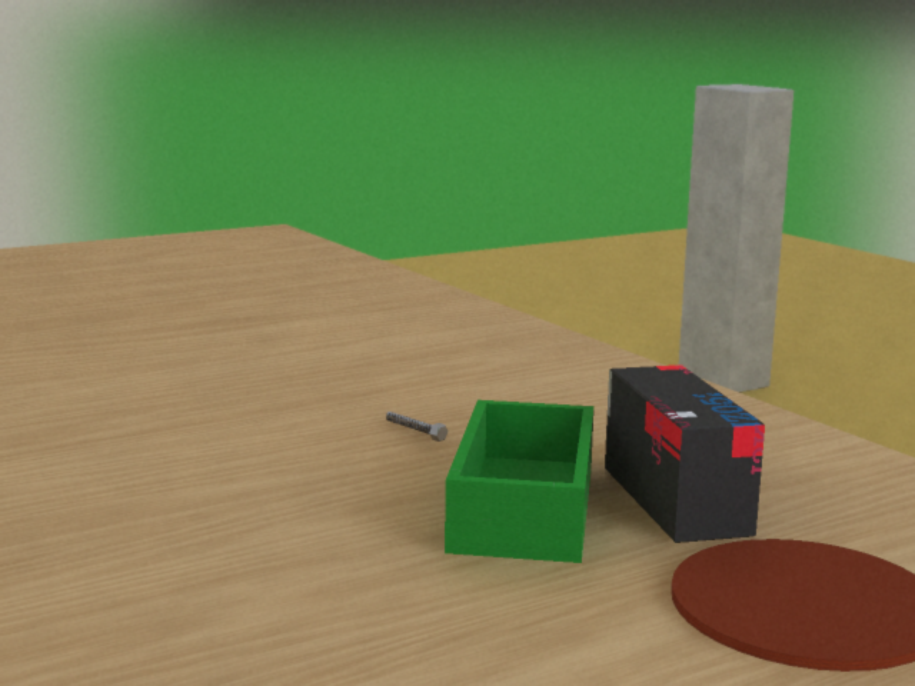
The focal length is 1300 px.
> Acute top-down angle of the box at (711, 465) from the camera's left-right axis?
around 77 deg
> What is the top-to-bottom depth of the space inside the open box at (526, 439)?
around 0.026 m
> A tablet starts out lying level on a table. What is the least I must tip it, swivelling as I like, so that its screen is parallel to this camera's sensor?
around 75 deg
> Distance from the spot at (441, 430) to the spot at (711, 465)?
around 0.160 m
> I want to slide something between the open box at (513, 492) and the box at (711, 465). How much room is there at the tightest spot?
around 0.006 m
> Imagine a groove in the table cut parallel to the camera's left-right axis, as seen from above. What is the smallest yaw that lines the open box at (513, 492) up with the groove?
around 82 deg
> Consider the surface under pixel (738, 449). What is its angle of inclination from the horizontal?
around 90 deg
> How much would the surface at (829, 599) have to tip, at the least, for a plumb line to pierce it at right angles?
around 0 deg
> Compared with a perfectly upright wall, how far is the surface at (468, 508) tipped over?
around 0 deg
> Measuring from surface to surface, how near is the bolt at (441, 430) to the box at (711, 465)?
around 0.082 m
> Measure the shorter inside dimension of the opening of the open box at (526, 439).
around 0.044 m
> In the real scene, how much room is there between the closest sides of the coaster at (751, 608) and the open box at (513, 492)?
around 0.036 m
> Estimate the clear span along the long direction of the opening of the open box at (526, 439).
around 0.093 m
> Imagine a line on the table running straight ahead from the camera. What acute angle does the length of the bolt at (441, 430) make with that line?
around 47 deg
